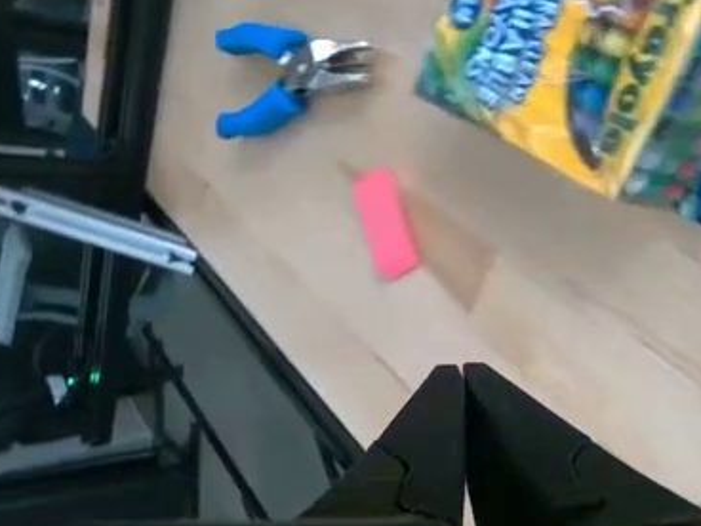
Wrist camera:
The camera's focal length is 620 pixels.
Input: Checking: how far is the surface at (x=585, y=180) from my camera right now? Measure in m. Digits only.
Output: 0.175
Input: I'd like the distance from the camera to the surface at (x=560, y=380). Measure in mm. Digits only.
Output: 218
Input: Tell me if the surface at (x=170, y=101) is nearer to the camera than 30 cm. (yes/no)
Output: No
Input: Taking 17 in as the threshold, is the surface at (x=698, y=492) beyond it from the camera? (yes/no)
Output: No
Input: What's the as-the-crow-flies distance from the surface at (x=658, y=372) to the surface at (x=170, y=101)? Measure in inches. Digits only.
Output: 15.9
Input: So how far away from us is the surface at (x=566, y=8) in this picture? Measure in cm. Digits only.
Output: 17.7
